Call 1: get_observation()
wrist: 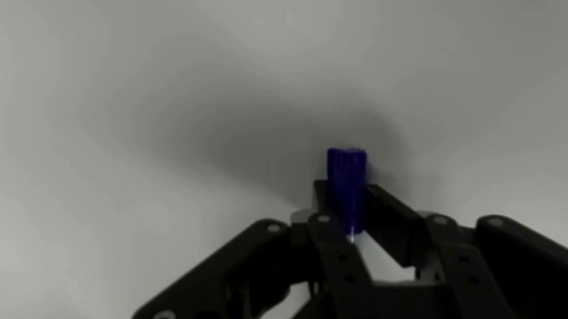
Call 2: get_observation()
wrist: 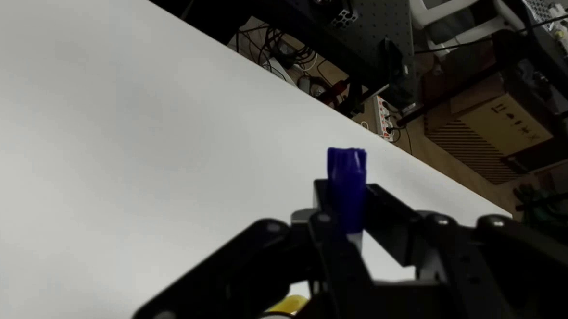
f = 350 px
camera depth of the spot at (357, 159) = 6.3 inches
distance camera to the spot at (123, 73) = 14.1 inches
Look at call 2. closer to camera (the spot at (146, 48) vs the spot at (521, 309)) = the spot at (521, 309)
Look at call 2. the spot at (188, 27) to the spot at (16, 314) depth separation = 7.5 inches
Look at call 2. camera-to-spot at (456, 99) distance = 82.1 inches
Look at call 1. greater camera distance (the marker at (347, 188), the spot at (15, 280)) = the spot at (15, 280)
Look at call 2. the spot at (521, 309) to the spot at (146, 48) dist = 15.6 inches
